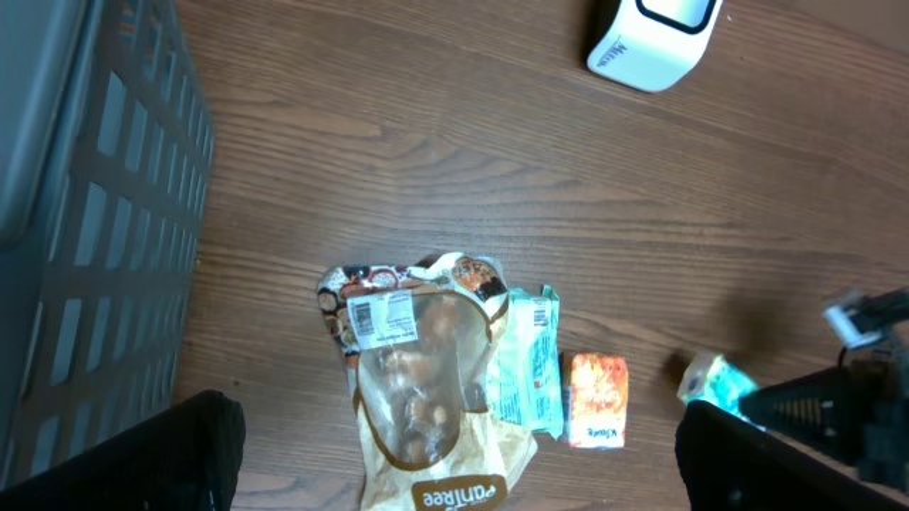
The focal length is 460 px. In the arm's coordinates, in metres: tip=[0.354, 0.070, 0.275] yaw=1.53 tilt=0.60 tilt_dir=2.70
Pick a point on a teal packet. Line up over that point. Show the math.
Teal packet: pixel (521, 374)
Where the gripper would land: (364, 332)
Error right in the picture ≈ 0.127 m
Error up in the picture ≈ -0.034 m
Picture right, in the arm's axes = (cos(yaw), sin(yaw)) = (cos(1.53), sin(1.53)) = (0.041, 0.999)
Picture up, in the arm's axes = (-sin(yaw), cos(yaw)) = (-0.999, 0.041)
Move = error right * picture right + error up * picture up = 0.127 * (0.041, 0.999) + (-0.034) * (-0.999, 0.041) = (0.039, 0.125) m
Goal = tip + move = (0.354, 0.070) + (0.039, 0.125) = (0.393, 0.195) m
Length of the move = sqrt(0.039^2 + 0.125^2) = 0.131 m
Lined up before the move (within 0.02 m)? 0.131 >= 0.02, so no
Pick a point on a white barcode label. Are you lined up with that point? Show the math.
White barcode label: pixel (384, 321)
Where the gripper would land: (364, 332)
Error right in the picture ≈ 0.014 m
Error up in the picture ≈ 0.009 m
Picture right, in the arm's axes = (cos(yaw), sin(yaw)) = (cos(1.53), sin(1.53)) = (0.041, 0.999)
Picture up, in the arm's axes = (-sin(yaw), cos(yaw)) = (-0.999, 0.041)
Move = error right * picture right + error up * picture up = 0.014 * (0.041, 0.999) + 0.009 * (-0.999, 0.041) = (-0.008, 0.014) m
Goal = tip + move = (0.354, 0.070) + (-0.008, 0.014) = (0.346, 0.084) m
Length of the move = sqrt((-0.008)^2 + 0.014^2) = 0.016 m
Lined up (within 0.02 m)? 0.016 < 0.02, so yes
